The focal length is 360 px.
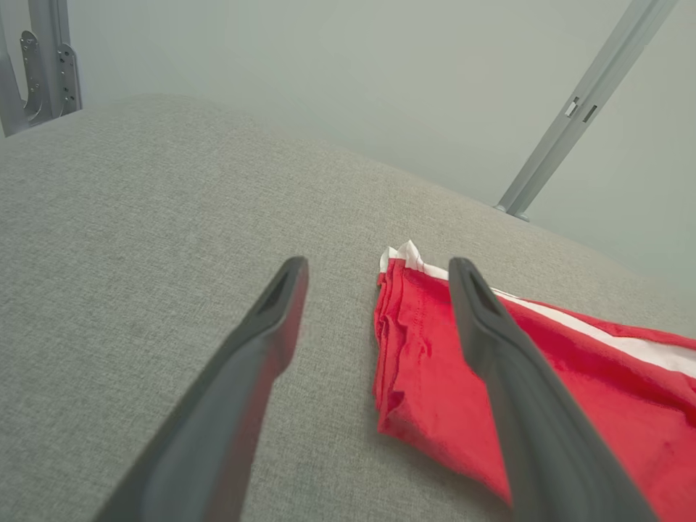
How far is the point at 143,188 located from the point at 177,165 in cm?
4.2

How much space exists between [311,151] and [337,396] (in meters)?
0.277

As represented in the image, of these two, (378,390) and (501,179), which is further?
(501,179)

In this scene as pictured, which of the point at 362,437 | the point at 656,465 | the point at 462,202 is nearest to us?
the point at 362,437

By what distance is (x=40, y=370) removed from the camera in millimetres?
159

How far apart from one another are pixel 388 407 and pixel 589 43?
2.291ft

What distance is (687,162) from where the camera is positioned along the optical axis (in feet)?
2.125

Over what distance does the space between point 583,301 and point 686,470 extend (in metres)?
0.152

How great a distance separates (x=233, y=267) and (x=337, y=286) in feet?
0.224

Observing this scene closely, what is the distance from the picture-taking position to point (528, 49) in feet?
1.876

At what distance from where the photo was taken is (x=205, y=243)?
235 mm

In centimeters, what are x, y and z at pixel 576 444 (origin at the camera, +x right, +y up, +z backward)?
(3.8, -3.1, -5.6)

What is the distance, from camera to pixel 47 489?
0.133m

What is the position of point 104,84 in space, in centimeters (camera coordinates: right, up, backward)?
(-49.2, 35.7, -70.9)

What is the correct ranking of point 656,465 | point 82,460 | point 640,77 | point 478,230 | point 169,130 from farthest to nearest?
point 640,77 → point 478,230 → point 169,130 → point 656,465 → point 82,460

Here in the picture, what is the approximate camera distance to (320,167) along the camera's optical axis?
1.180 feet

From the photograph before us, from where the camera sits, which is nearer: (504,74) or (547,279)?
(547,279)

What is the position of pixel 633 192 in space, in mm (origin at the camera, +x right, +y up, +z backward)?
(607, 146, -703)

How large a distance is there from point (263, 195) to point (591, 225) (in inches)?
30.81

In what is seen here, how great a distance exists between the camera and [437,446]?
0.173 metres

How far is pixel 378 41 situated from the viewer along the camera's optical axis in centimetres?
59.8

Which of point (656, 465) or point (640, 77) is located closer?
point (656, 465)

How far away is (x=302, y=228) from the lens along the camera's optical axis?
0.901ft
